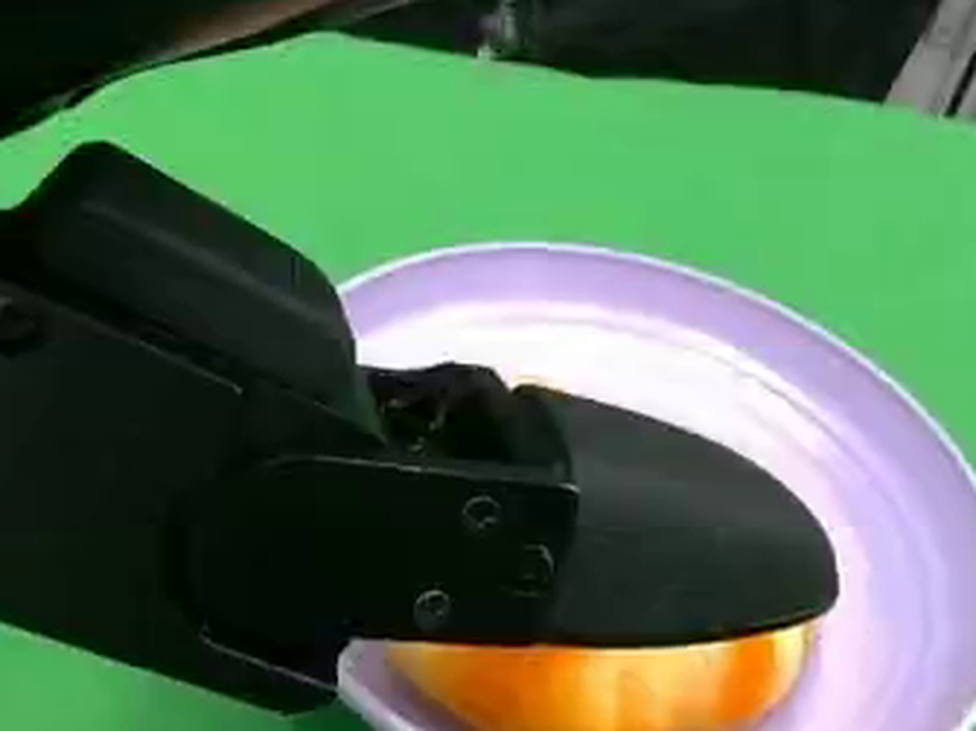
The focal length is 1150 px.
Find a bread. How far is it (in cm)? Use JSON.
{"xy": [552, 700], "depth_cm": 22.9}
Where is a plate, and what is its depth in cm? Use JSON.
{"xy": [668, 342], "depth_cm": 36.0}
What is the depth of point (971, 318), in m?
0.427
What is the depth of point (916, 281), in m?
0.441
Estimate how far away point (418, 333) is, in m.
0.334
